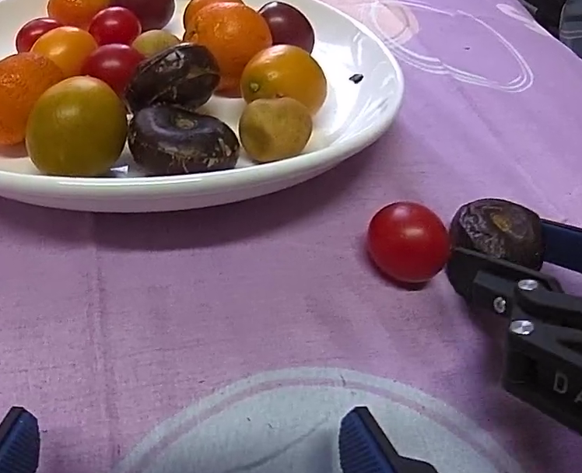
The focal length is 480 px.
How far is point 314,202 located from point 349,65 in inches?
4.28

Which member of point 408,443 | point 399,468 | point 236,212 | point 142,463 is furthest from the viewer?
point 236,212

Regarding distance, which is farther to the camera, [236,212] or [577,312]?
[236,212]

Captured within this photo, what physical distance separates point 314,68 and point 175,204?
98 mm

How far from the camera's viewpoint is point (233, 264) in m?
0.168

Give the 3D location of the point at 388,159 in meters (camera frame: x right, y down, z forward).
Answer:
(0.049, -0.038, 0.232)

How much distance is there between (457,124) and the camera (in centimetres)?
27.2

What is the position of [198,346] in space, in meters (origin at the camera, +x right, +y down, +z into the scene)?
(-0.028, 0.034, 0.143)

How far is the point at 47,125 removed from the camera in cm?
14.7

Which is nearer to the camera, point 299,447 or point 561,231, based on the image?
point 299,447

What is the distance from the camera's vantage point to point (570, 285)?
0.202m

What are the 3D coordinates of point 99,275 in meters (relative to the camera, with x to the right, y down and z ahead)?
(-0.065, 0.013, 0.153)

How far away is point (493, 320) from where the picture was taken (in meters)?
0.177

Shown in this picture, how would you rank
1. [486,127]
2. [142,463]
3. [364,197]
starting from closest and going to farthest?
1. [142,463]
2. [364,197]
3. [486,127]

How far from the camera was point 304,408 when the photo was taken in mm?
137

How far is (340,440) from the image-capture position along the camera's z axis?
120 millimetres

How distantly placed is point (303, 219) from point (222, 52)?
0.293 feet

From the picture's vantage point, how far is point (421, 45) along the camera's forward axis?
1.103ft

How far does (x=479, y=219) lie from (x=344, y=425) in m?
0.110

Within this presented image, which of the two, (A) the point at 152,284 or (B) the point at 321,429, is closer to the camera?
(B) the point at 321,429

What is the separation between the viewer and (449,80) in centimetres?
30.8
